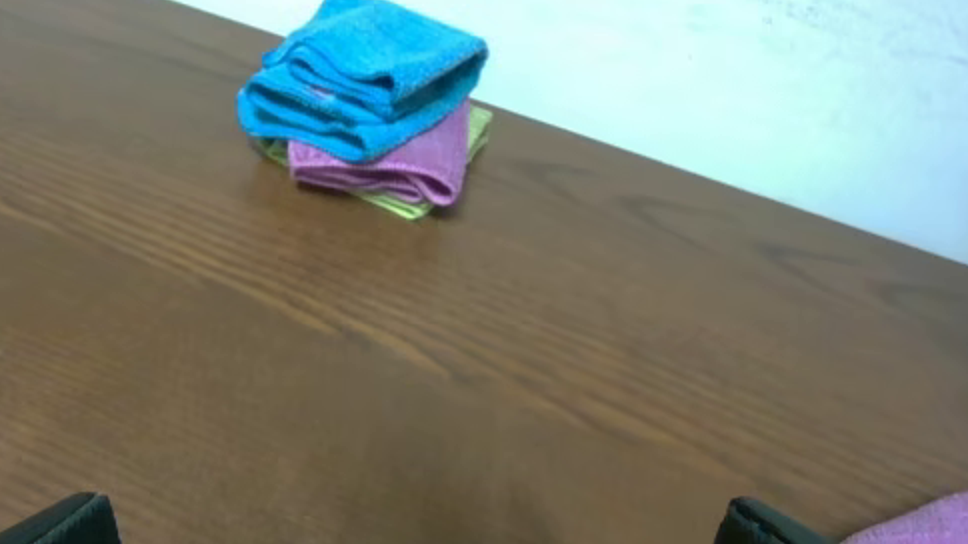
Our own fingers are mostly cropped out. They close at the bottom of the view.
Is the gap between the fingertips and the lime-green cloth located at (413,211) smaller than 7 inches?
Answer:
Nope.
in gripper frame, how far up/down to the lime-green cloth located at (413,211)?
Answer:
2.4 inches down.
